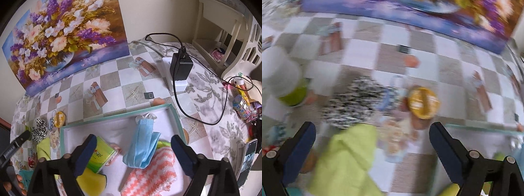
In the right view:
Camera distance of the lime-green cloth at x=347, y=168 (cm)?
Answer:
18.7 centimeters.
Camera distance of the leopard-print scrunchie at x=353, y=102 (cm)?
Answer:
21.2 centimeters.
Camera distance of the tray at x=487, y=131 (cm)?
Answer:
20.1 centimeters.
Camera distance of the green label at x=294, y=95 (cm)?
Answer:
19.6 centimeters.
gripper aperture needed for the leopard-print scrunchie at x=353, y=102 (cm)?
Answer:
5.4 centimeters.
